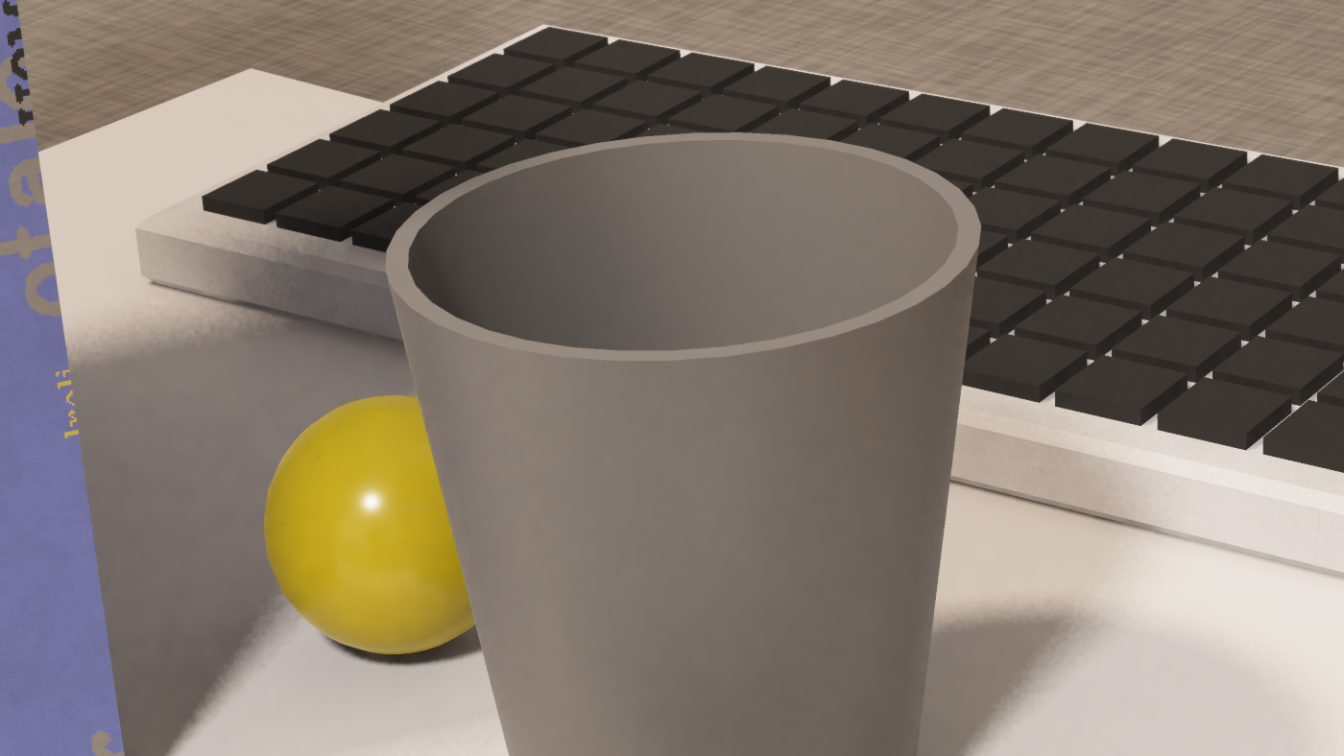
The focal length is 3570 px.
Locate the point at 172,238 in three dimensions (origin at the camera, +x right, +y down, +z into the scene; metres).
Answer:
(-0.096, -0.027, 0.688)

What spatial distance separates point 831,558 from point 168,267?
26.4 cm

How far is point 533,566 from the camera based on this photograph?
0.46 meters

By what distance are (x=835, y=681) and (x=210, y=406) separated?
0.20m

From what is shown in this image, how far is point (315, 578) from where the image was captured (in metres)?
0.54

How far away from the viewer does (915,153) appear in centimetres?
69.2

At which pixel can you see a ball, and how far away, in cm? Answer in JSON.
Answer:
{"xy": [367, 531], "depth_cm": 53.1}

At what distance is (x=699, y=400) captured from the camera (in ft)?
1.45

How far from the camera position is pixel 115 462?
2.049 ft

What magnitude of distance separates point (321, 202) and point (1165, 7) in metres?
0.23

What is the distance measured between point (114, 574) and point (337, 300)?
98mm

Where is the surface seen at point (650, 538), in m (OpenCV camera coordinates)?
(-0.003, 0.020, 0.453)

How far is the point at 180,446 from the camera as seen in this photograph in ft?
2.06

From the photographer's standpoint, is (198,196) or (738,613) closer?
(738,613)

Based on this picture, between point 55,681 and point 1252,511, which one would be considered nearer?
point 55,681

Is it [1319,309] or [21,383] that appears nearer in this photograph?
[21,383]

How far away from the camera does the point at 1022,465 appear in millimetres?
586

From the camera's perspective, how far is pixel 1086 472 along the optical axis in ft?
1.90
